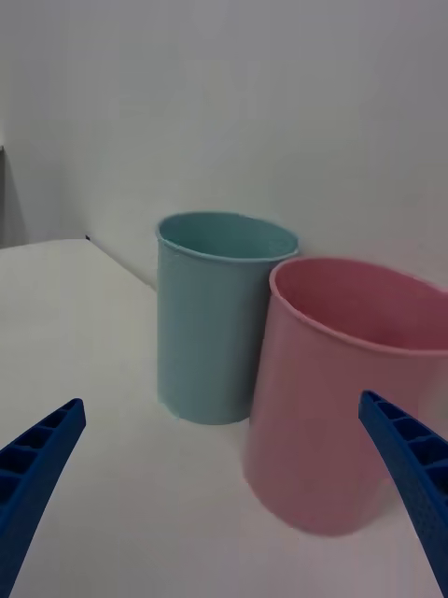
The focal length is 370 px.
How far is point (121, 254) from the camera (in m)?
0.825
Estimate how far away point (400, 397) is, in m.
0.254
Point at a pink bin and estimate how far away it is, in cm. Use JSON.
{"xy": [307, 449], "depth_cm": 30.2}
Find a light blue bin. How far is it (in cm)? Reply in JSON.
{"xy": [214, 287], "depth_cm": 35.9}
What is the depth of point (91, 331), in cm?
58.8
